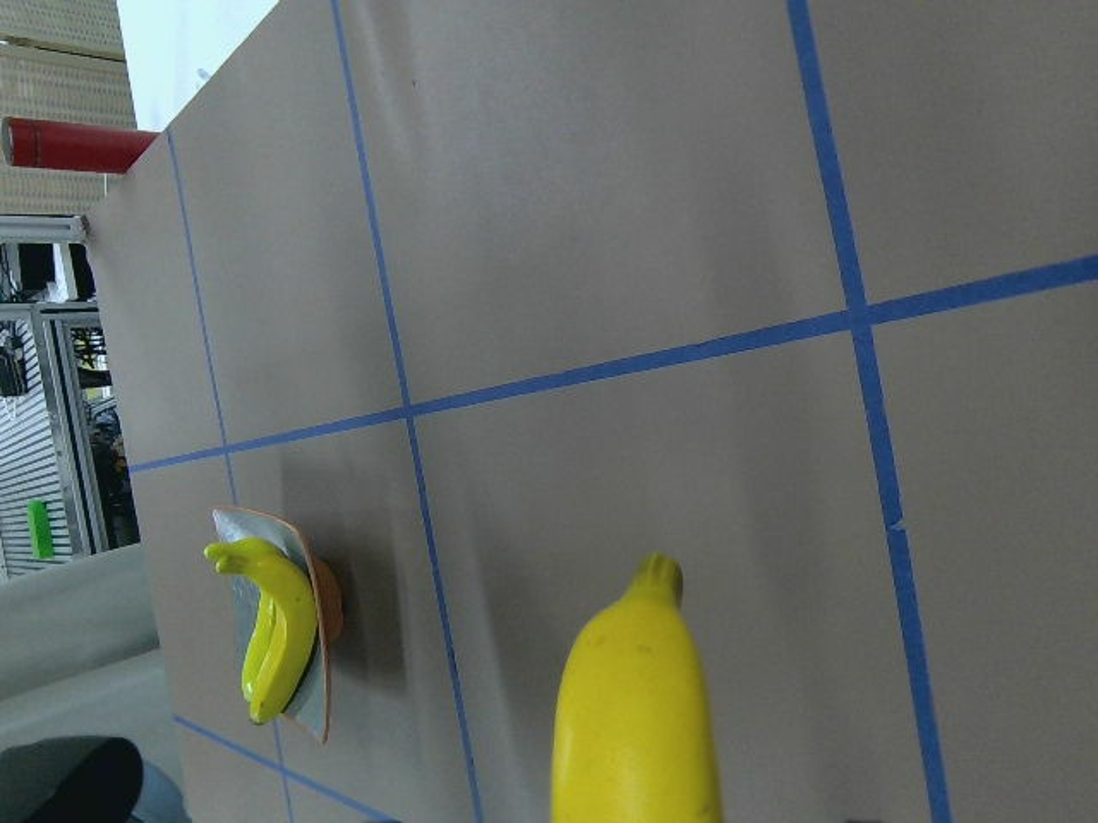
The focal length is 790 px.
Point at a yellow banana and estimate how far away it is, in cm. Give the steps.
Location: (635, 762)
Endpoints: (561, 688), (704, 688)
Apparent size = 704 - 561 = 143 px
Actual size: about 3.0 cm
Depth = focal length * actual size / apparent size = 790 * 3.0 / 143 = 16.6 cm
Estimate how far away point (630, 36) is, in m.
0.463
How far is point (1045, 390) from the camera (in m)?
0.337
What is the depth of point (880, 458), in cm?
39.1
